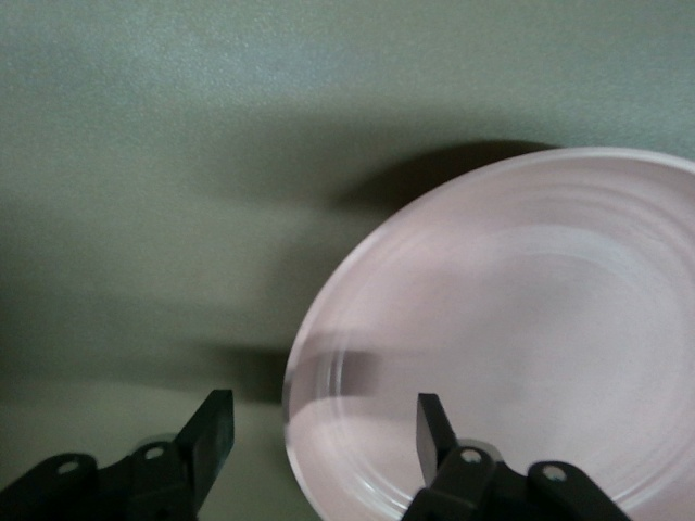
The spot at pixel x=469, y=441 is at a depth of 12.5 cm.
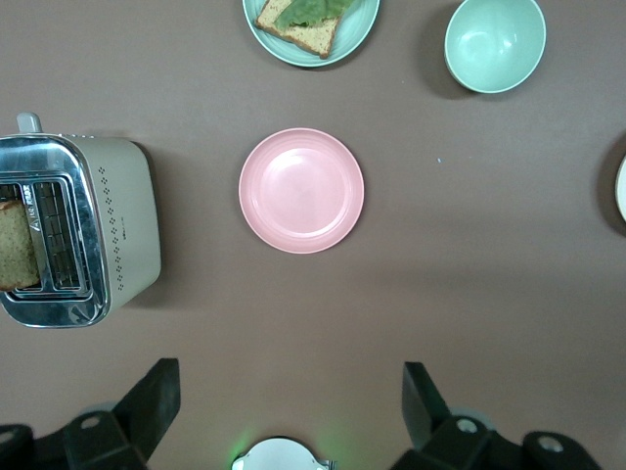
The spot at pixel x=529, y=415 is at a depth of 68.7 cm.
